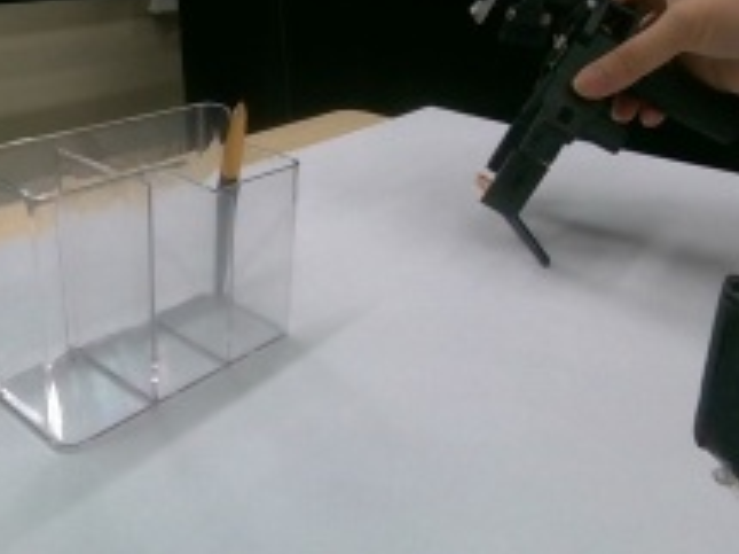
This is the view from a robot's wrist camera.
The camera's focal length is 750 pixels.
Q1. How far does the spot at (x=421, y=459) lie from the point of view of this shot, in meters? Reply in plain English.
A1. The spot at (x=421, y=459) is at a depth of 0.288 metres.

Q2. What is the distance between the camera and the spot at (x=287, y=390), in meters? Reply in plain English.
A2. Measured from the camera, the spot at (x=287, y=390) is 0.316 metres away.

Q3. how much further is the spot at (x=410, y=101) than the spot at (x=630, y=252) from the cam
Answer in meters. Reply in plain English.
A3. Seen from the camera, the spot at (x=410, y=101) lies further off than the spot at (x=630, y=252) by about 1.114 metres.

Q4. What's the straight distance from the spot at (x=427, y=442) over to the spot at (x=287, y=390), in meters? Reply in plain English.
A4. The real-world distance between the spot at (x=427, y=442) and the spot at (x=287, y=390) is approximately 0.062 metres.

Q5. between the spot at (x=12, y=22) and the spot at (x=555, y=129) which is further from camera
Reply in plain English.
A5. Between the spot at (x=12, y=22) and the spot at (x=555, y=129), the object deeper in the scene is the spot at (x=12, y=22).

